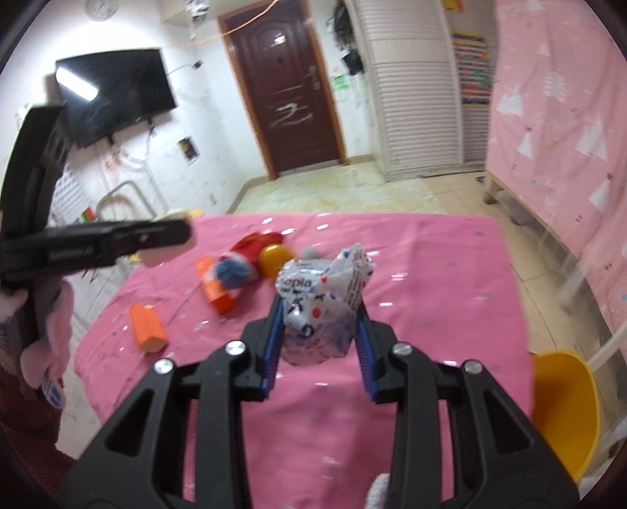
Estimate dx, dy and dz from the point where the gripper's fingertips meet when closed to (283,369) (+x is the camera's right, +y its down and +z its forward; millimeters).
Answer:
(-29, 66, 54)

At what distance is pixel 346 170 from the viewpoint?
7.977ft

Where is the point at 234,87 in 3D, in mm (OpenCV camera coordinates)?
(-864, -1676, 2012)

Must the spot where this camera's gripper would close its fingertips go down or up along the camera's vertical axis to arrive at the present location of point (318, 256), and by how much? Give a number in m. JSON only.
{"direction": "up", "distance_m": 0.027}

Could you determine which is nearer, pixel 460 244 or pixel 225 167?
pixel 460 244

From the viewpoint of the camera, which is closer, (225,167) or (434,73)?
(434,73)

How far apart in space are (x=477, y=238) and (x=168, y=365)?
30.7 centimetres

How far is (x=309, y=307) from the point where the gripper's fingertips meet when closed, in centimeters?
3.0

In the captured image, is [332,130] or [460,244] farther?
[332,130]

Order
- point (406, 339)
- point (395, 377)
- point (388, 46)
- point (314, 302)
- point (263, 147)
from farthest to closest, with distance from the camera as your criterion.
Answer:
point (263, 147) > point (388, 46) > point (406, 339) > point (314, 302) > point (395, 377)

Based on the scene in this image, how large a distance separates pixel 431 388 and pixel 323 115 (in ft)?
8.563

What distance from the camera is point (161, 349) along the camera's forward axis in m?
0.220

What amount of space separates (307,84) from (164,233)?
2.518 metres

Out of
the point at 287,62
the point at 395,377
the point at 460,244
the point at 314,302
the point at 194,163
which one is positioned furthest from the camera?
the point at 287,62

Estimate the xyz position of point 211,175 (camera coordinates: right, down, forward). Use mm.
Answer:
(-954, -653, 1974)

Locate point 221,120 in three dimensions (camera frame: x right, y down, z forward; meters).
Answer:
(-1.037, -1.383, 2.224)

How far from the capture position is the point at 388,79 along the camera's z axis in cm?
146.2

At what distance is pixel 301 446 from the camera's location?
12.7cm

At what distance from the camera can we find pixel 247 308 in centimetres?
25.0

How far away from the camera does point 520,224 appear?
3.802 feet

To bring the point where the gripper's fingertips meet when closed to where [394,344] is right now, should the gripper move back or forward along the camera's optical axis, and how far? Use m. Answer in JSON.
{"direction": "back", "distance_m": 0.052}

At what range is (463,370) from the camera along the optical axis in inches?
2.39

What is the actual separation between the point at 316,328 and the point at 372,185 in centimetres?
207.7

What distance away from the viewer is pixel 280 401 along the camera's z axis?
0.156 metres

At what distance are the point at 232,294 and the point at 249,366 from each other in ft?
0.705

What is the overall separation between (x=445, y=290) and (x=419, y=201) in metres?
1.656

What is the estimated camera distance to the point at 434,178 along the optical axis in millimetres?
1899
